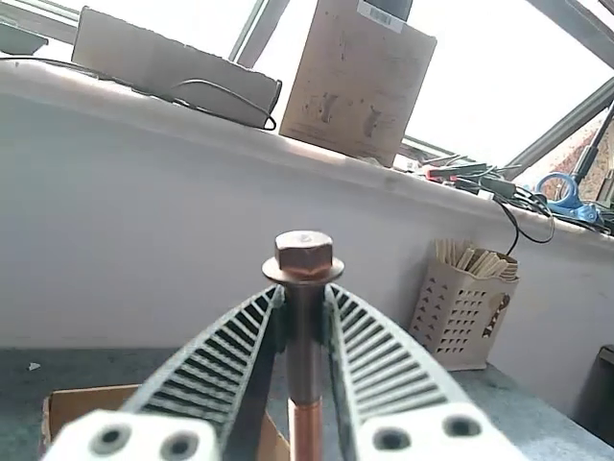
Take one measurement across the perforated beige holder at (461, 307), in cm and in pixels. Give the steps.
Actual size: about 13.8 cm
Edges: (417, 302), (498, 329)
Size in the image = sqrt((498 - 417)^2 + (329 - 302)^2) = 85 px
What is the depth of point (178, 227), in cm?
45.4
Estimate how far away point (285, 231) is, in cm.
51.8
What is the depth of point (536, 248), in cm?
74.9
